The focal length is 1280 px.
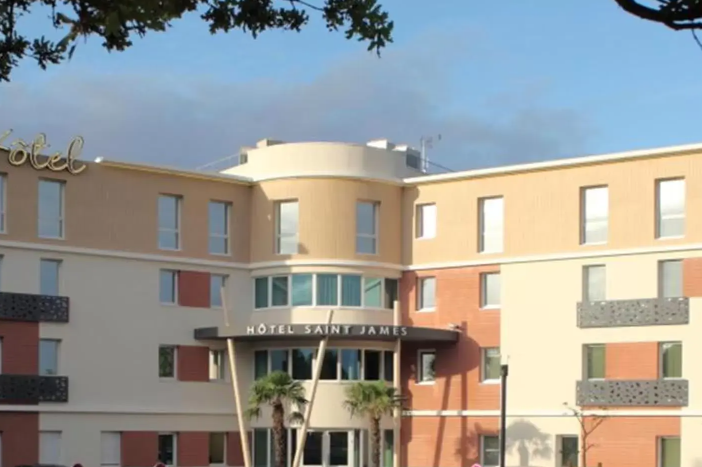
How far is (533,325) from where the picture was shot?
4871cm

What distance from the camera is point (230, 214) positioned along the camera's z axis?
51505mm

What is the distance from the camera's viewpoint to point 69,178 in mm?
47325

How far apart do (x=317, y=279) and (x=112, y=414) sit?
31.8ft

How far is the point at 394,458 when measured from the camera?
5135 centimetres

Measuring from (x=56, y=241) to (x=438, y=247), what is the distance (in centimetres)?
1513

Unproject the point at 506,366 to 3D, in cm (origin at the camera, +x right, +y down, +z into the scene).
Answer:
(387, 331, 3182)

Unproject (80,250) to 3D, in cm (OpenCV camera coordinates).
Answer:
(-1002, 64, 4711)

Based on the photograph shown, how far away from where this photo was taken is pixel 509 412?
4879 centimetres

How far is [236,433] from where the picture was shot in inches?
1996

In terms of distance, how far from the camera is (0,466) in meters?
44.1

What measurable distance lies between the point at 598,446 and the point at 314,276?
12.8 meters

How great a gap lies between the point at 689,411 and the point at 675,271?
5.03 metres

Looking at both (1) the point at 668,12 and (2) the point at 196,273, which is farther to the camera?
(2) the point at 196,273

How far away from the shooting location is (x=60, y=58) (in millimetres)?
11107

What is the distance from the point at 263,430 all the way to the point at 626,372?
14374mm

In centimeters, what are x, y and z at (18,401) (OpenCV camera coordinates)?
(-1178, 593, 4465)

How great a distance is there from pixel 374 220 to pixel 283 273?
14.1 feet

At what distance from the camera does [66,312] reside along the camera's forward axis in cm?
4645

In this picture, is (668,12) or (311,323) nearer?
(668,12)
